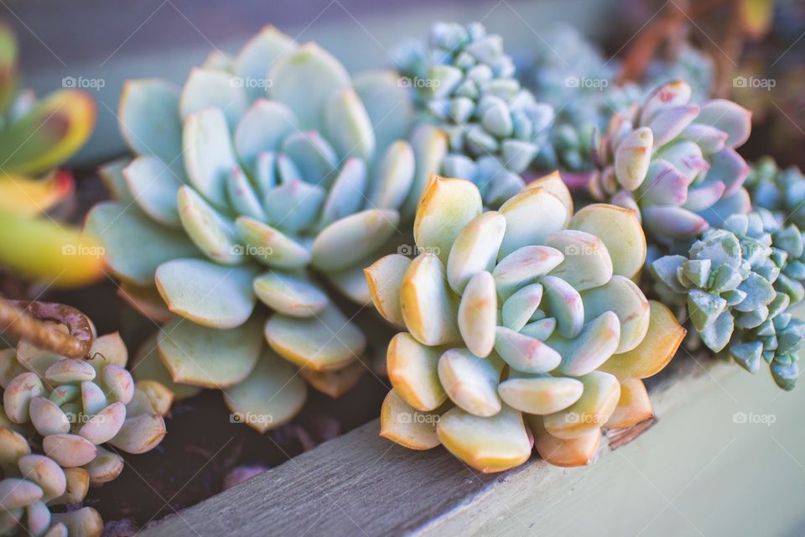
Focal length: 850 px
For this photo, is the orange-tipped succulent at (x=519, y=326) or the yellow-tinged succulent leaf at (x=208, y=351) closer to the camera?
The orange-tipped succulent is nearer the lens.

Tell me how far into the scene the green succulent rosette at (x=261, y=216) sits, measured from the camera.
Maybe 28.8 cm.

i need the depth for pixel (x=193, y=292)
About 26.1 cm from the camera.

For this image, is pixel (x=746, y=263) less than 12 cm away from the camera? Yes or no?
No

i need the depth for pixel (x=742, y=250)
25.2 cm, roughly.

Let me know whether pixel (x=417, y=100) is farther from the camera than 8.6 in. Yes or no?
Yes

